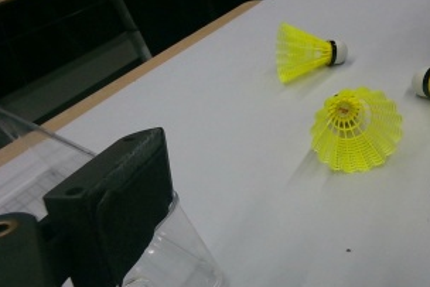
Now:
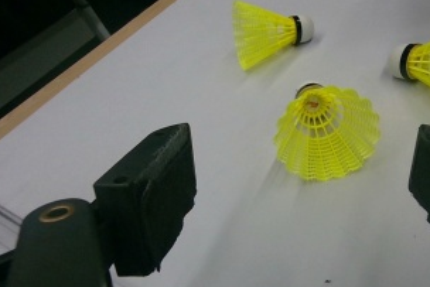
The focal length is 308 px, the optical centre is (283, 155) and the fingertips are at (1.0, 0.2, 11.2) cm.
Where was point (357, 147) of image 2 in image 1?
[381, 146]
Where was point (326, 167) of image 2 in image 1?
[351, 162]
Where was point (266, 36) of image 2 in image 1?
[305, 54]
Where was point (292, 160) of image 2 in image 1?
[323, 151]
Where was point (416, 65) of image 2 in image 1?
out of view
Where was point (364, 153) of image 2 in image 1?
[387, 151]
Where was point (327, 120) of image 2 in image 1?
[355, 125]
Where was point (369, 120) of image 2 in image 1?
[393, 122]
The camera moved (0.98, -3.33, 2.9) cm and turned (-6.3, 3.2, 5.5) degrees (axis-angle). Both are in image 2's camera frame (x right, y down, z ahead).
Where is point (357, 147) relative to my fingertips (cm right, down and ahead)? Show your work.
In image 1: (381, 146)
Lens distortion: small
With the camera's turn undone = (381, 146) rotated by (6.3, -3.2, -5.5) degrees = (360, 104)
Shift in y = 104 - 147 = -43 px
Pixels from centre = 104 - 155 = -51 px
Depth = (focal length * move down - pixels from centre * move ahead) / shift = (308 * (-3.33) - (-51) * 2.9) / (-43) = (-1025.64 - (-147.9)) / (-43) = -877.74 / (-43) = 20.4 cm
Right of the camera = (x - centre x) * depth / focal length = (357 - 283) * 20.4 / 308 = 4.9 cm
Down from the camera = (y - centre y) * depth / focal length = (147 - 155) * 20.4 / 308 = -0.5 cm
From the fingertips = (right, down, depth) - fingertips = (4.9, -0.5, 20.4) - (1.0, 0.2, 11.2) = (3.9, -0.7, 9.2) cm
Is that point where the fingertips would close? no
